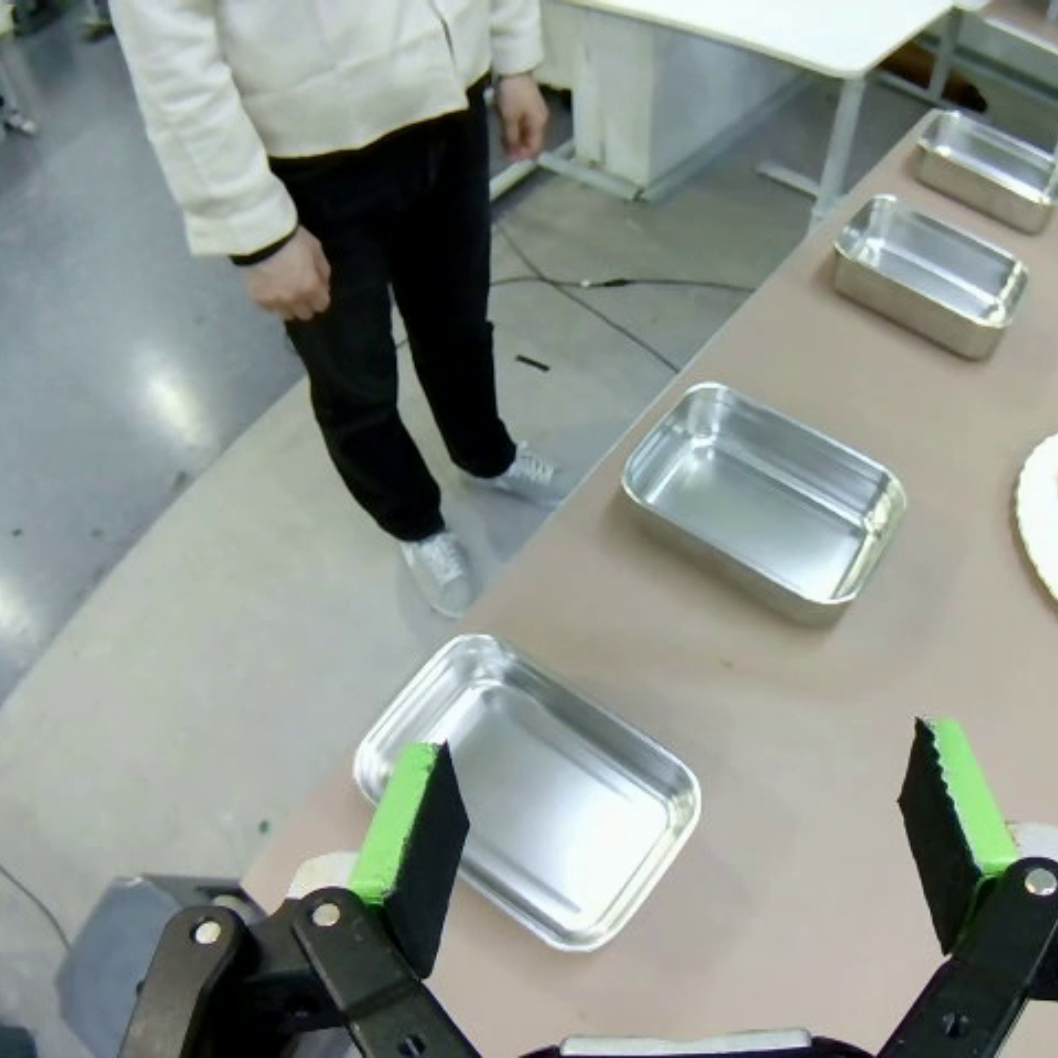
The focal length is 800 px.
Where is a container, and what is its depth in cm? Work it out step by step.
Pixel: (768, 501)
Edge pixels: (653, 431), (874, 564)
Size in pixels = sqrt((874 - 653)**2 + (564 - 431)**2) = 258 px
Physical size ~ 18.7 cm
Depth = focal length * physical size / size in pixels = 800 * 18.7 / 258 = 58.0 cm
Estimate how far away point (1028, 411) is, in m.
0.67
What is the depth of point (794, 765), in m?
0.51
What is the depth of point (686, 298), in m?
2.01
